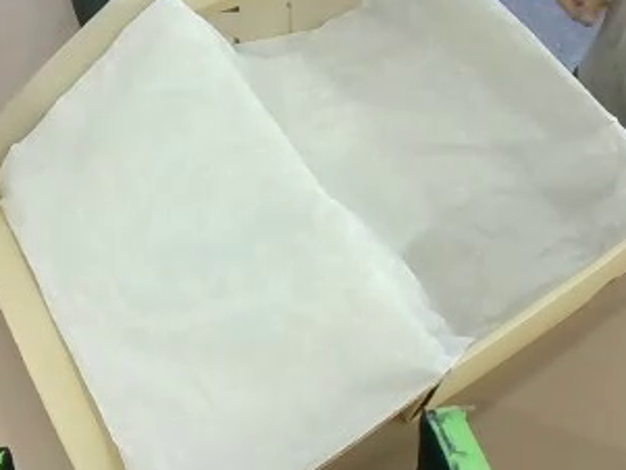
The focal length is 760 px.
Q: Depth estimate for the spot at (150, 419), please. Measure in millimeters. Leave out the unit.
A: 460
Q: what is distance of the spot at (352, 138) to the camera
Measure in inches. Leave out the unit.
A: 22.4
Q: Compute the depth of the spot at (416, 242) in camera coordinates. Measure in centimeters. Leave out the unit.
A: 52.2
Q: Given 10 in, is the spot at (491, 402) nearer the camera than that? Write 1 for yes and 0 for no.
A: 0
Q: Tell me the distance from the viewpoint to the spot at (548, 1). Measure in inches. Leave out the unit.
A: 69.7
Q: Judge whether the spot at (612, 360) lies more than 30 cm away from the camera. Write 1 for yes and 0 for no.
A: 1
